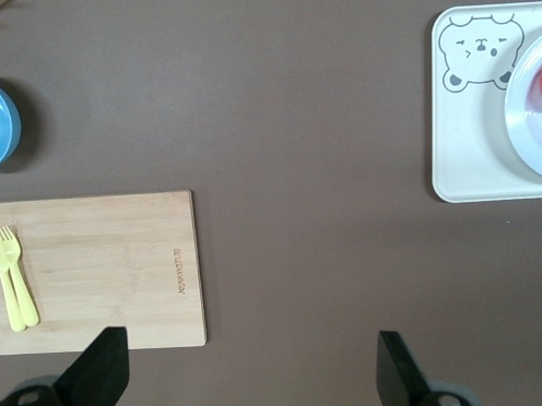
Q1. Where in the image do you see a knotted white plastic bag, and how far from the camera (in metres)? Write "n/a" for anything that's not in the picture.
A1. n/a

Q2. Can the camera see the tray right now?
A2. yes

Q3. Please report the distance between the lens and the surface at [23, 90]. I need it in metres. Answer in a sentence.
A3. Its depth is about 0.596 meters.

